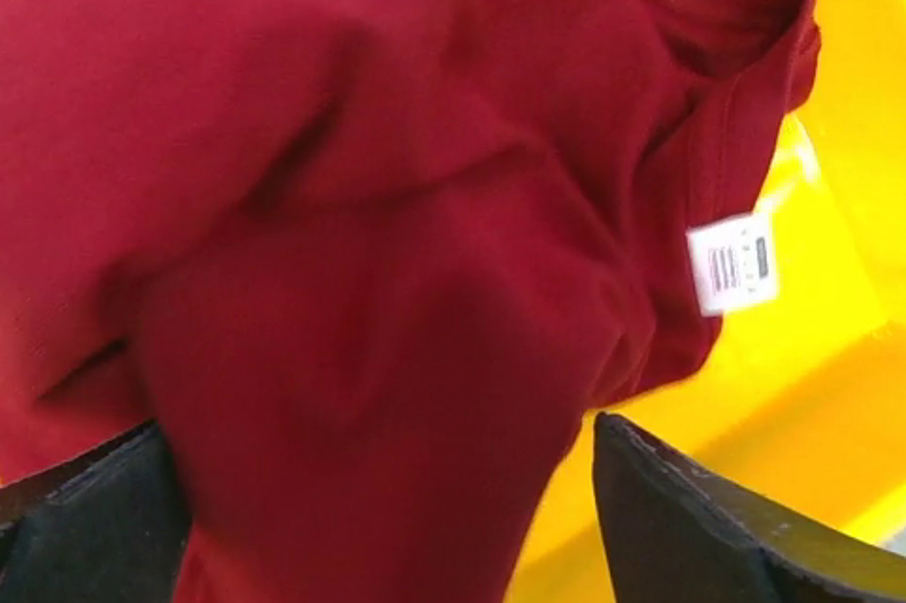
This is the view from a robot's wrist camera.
Question: If the picture stays fixed, which way must the frame move to put the small white tag at (x=733, y=253) in the centre, right or left?
Answer: right

Question: If the yellow tray at (x=854, y=398) were pushed to the right in the image, would it end up nearer the photo's centre?
Answer: no

